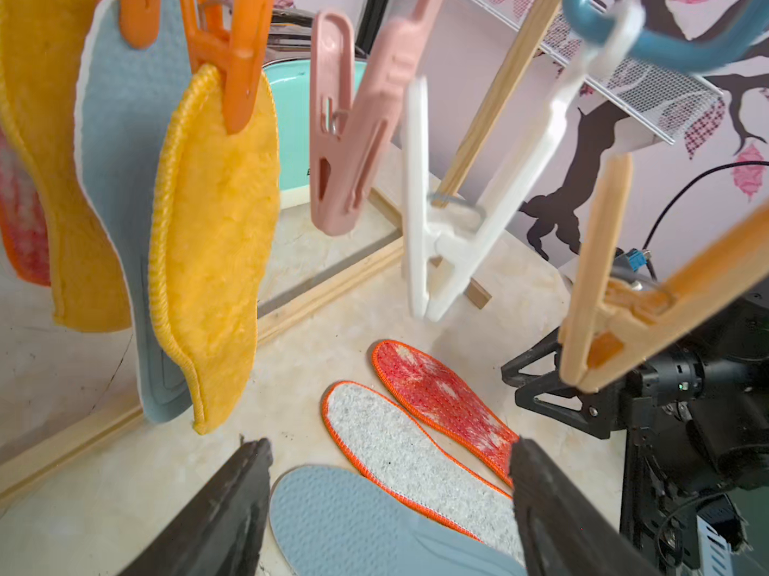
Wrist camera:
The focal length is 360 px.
<question>Would you say the orange clothespin seen at (242, 57) is less than 6 centimeters from the gripper's fingertips?</question>
<answer>No.</answer>
